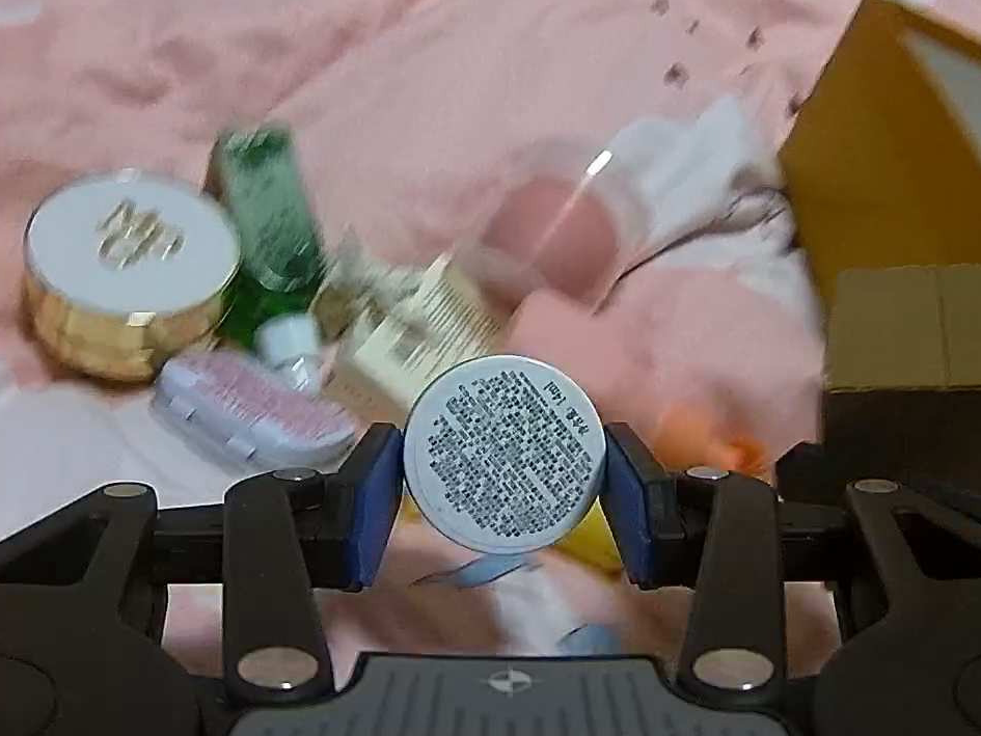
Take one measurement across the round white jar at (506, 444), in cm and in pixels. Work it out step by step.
True size ≈ 3.7 cm
Edge pixels: (469, 549), (536, 361)
Size in pixels = sqrt((536 - 469)^2 + (549 - 361)^2) = 200 px
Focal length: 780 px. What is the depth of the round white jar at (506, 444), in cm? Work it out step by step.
Distance from the camera = focal length * true size / size in pixels = 780 * 3.7 / 200 = 14.4 cm
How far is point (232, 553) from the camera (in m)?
0.08
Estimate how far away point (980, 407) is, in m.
0.13
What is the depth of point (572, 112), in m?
0.36
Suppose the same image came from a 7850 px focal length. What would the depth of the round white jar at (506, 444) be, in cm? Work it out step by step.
Distance from the camera = focal length * true size / size in pixels = 7850 * 3.7 / 200 = 145.2 cm
